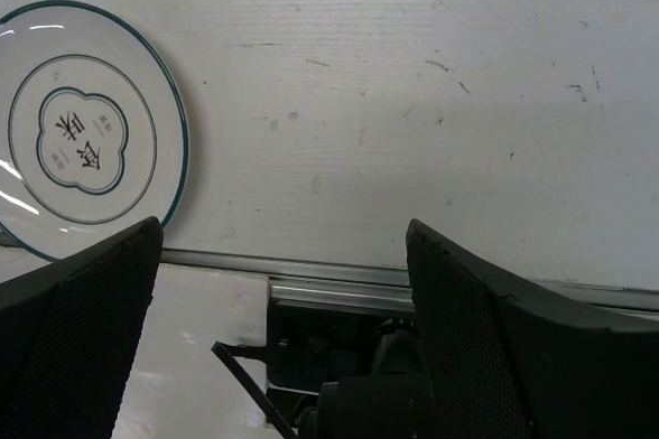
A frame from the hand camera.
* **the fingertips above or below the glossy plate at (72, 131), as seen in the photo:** below
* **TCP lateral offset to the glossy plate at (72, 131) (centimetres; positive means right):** -17
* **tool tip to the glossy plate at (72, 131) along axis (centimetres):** 16
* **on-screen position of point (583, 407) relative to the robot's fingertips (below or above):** below
